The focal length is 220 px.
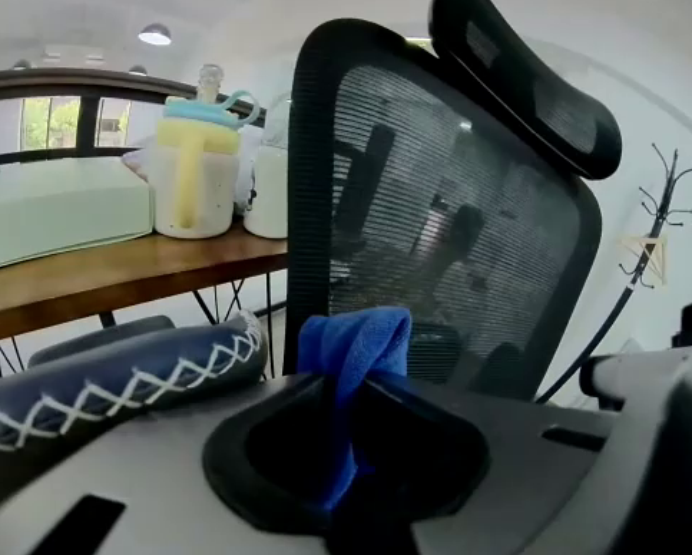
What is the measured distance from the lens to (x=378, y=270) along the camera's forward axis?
0.643ft

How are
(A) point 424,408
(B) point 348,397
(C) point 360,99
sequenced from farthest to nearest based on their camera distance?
(C) point 360,99
(B) point 348,397
(A) point 424,408

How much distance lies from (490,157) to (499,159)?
1.5cm

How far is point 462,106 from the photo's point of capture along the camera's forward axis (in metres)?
0.170

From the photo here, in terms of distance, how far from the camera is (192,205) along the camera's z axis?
18.6cm

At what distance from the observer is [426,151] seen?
17.8cm

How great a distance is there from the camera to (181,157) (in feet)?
0.566

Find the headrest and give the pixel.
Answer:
(526, 75)

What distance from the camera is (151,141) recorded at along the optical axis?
0.173 meters

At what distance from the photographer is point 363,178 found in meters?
0.172

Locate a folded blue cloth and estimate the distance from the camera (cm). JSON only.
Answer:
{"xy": [354, 342], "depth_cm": 9.7}

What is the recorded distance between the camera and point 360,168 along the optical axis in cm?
16.9

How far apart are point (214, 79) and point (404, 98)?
234mm

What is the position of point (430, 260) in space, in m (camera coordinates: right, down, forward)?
(0.084, -0.017, 0.208)

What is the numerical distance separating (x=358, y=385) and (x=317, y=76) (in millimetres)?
205

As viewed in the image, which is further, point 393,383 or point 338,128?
point 338,128

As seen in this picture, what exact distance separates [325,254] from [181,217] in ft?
0.528

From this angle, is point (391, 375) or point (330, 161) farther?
point (330, 161)

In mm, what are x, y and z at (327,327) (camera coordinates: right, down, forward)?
(-9, 24, 104)
